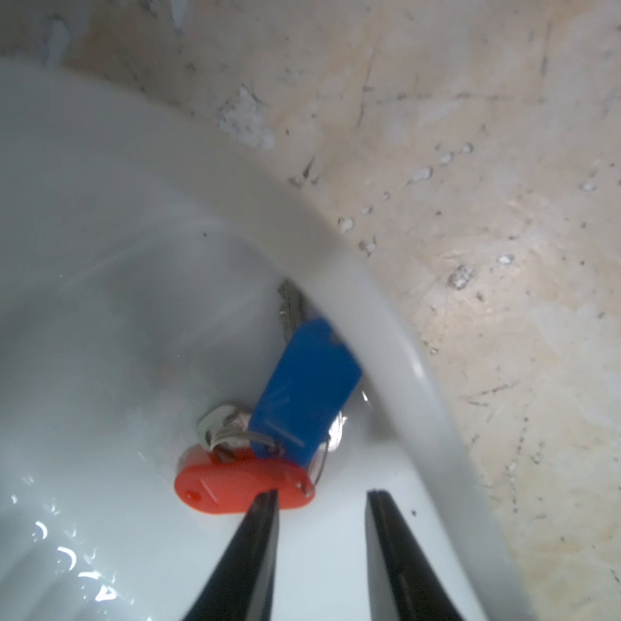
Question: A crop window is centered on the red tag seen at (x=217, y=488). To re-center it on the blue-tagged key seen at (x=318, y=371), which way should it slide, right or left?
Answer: right

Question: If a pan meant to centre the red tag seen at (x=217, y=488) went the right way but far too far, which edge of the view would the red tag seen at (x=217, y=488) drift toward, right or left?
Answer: right

